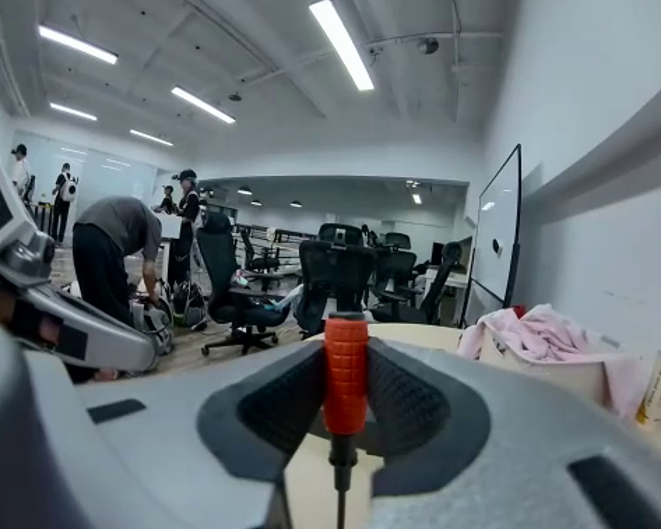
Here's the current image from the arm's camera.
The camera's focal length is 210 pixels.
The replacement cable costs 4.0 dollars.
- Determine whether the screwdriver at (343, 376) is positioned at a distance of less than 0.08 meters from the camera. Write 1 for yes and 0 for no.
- 0
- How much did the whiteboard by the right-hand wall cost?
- Can't tell from the photo.
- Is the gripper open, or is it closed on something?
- Closed on an object.
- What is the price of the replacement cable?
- 4.0 dollars
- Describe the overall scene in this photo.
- A gripper holds a tool with a red-orange handle above a pale tabletop in a large white room lit by ceiling strip lights. Black office chairs stand in the middle, with a whiteboard and a light-coloured bin holding pink cloth on the right. On the left, one person bends over a bag while others stand further back.
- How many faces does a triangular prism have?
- A triangular prism has five faces.
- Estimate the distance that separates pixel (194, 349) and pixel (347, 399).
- 1.92 meters
